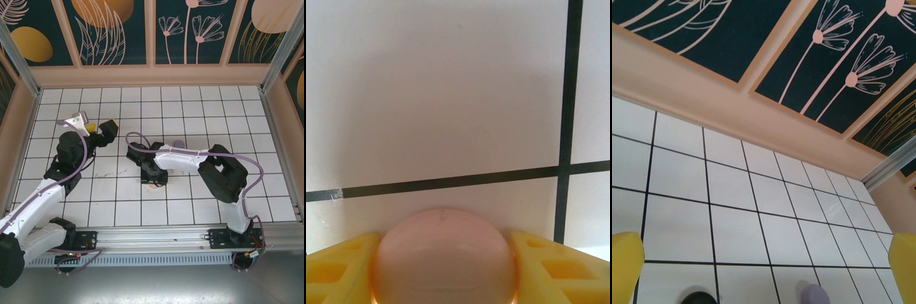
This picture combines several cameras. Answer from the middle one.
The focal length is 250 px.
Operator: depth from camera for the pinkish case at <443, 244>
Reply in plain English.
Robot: The pinkish case at <443, 244> has a depth from the camera of 76 mm.
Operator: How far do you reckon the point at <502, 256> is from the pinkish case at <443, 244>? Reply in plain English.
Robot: The Euclidean distance from the point at <502, 256> to the pinkish case at <443, 244> measures 19 mm.
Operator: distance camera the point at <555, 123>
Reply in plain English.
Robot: From the lens, the point at <555, 123> is about 81 mm away.
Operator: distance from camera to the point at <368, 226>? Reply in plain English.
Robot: As far as I can tell, the point at <368, 226> is 90 mm from the camera.
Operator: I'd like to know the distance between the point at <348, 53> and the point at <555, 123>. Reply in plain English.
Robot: The 3D distance between the point at <348, 53> and the point at <555, 123> comes to 65 mm.
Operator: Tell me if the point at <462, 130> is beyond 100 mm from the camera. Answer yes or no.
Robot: no
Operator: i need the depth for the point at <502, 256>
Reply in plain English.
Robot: Along the camera's viewing axis, the point at <502, 256> is 80 mm out.
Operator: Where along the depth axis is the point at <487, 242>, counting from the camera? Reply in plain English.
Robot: The distance between the lens and the point at <487, 242> is 79 mm.
